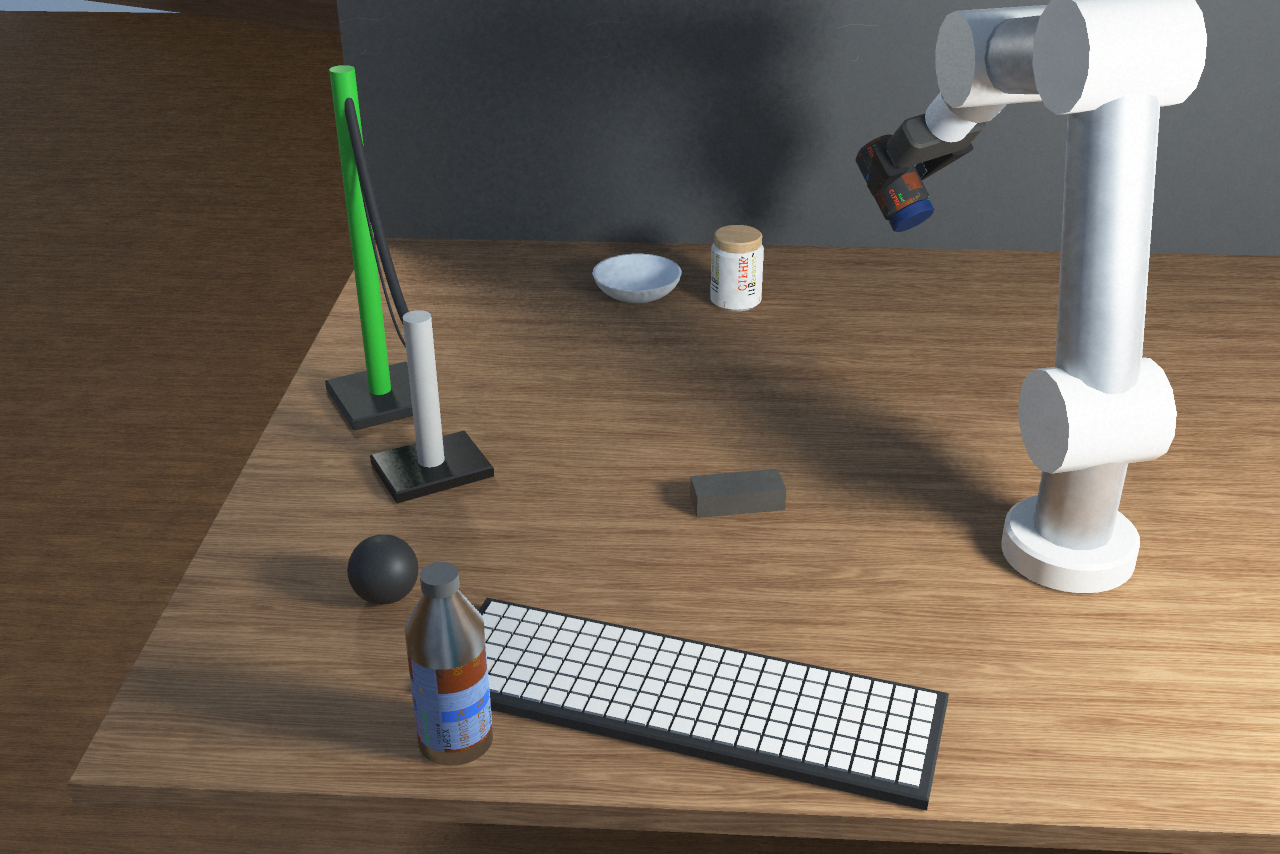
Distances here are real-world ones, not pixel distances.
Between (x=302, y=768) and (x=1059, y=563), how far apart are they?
2.355 ft

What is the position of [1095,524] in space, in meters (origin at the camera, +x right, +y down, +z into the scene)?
(0.435, 0.093, 1.304)

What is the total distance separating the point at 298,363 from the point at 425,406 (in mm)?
1816

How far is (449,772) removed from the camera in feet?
3.683

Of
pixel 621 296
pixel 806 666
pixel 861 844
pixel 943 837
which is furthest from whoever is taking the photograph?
pixel 861 844

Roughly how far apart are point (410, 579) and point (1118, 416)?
0.668 m

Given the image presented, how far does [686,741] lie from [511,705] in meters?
0.155

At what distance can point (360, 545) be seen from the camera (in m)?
1.287

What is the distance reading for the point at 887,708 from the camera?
1.165m

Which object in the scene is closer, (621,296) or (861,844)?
(621,296)

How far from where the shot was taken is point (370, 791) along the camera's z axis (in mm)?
1105

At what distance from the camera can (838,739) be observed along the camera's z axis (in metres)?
1.129

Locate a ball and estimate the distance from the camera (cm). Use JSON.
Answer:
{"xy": [382, 569], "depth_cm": 126.8}

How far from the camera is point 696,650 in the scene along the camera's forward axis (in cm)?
122.5

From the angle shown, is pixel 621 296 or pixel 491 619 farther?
pixel 621 296

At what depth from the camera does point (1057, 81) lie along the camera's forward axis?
46.25 inches

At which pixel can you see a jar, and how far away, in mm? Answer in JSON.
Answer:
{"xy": [737, 268], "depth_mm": 1796}

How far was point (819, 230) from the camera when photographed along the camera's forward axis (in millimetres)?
2003

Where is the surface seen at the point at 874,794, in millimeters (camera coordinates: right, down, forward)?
(187, 294, 1092)
